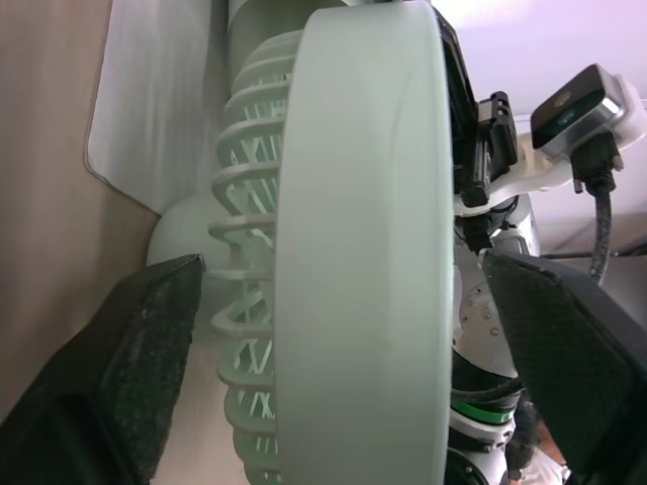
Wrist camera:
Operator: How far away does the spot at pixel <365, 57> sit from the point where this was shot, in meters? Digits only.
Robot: 0.070
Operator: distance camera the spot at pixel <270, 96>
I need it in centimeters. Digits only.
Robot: 8.2
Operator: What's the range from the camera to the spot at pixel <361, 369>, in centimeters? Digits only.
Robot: 6.3
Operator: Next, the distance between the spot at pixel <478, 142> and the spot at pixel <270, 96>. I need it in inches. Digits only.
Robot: 6.3
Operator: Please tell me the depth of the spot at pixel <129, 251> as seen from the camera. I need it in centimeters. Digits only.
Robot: 11.0
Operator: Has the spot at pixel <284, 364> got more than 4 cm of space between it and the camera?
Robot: yes
